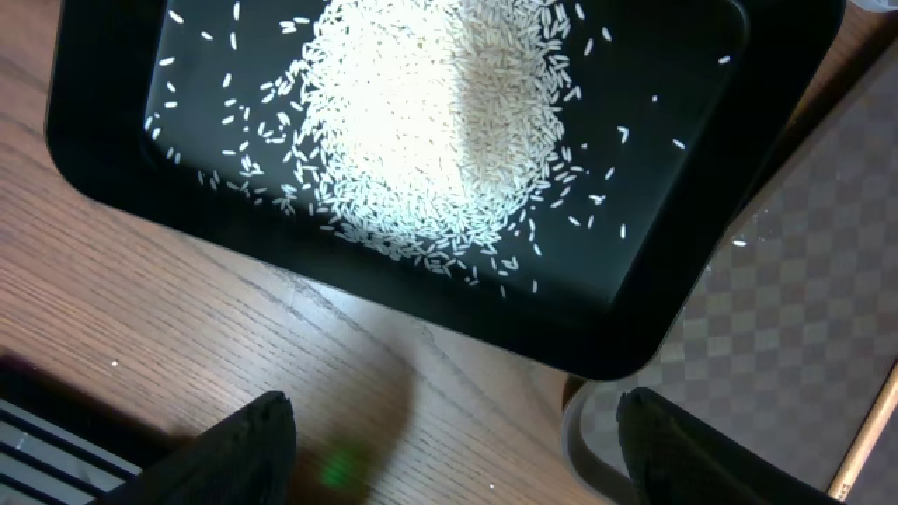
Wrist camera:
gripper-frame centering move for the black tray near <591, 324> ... Right: 7 cm / down: 7 cm.
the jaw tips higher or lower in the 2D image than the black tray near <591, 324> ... Lower.
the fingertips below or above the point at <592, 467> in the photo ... Above.
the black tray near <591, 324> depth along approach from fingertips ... 13 cm.
